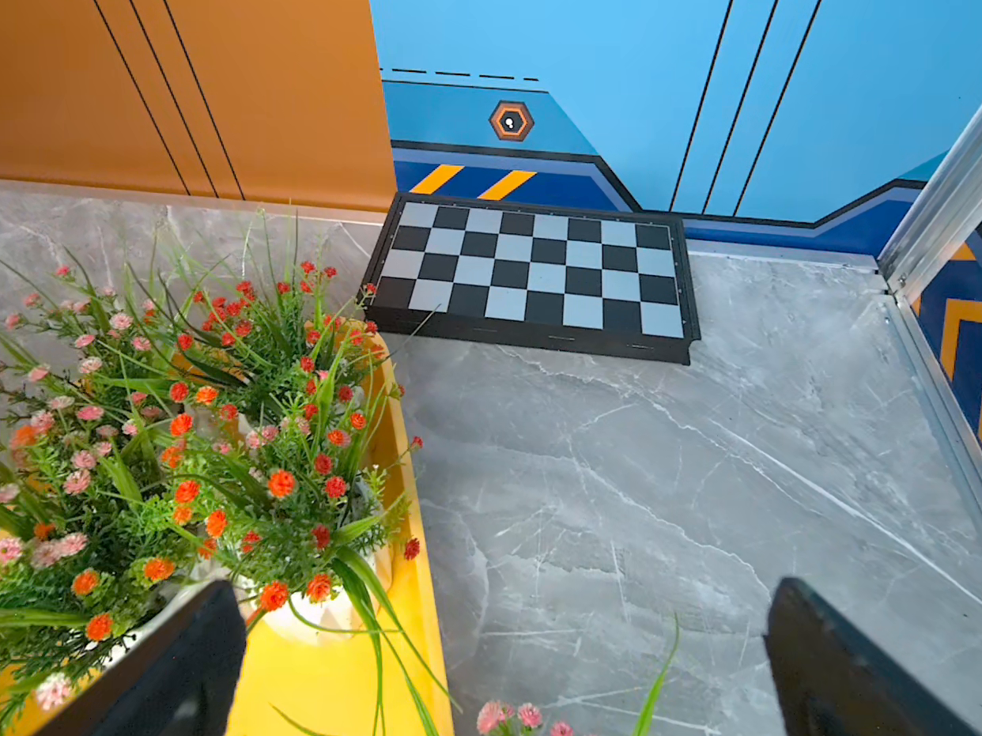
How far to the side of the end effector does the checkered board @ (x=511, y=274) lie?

Right: 5 mm

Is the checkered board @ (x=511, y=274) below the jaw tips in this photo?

No

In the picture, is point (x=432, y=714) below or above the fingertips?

Below

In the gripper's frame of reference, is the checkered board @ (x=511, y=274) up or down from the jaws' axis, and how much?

Down: 119 mm

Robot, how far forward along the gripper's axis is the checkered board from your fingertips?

415 mm

